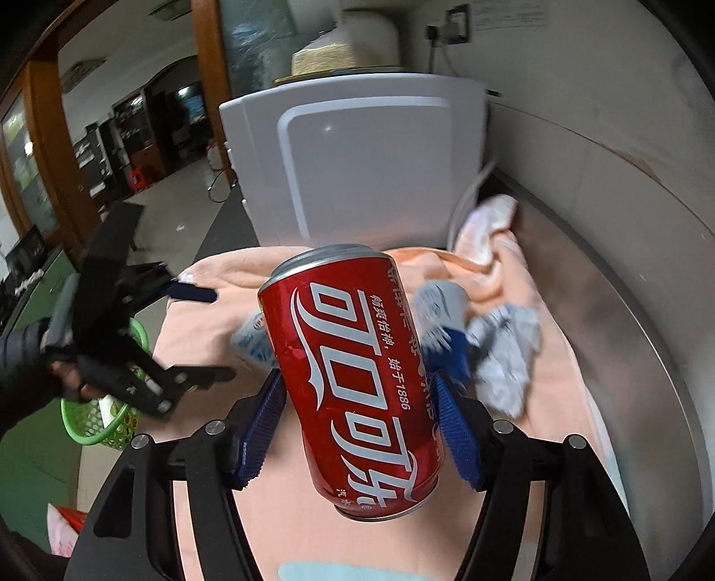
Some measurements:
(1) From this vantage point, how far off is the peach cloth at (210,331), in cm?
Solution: Approximately 31.5 cm
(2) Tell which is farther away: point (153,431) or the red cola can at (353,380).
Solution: Point (153,431)
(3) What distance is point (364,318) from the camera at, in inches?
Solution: Approximately 3.6 in
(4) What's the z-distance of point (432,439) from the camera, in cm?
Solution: Approximately 9.7 cm
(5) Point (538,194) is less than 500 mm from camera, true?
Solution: Yes
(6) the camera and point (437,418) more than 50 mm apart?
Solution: Yes
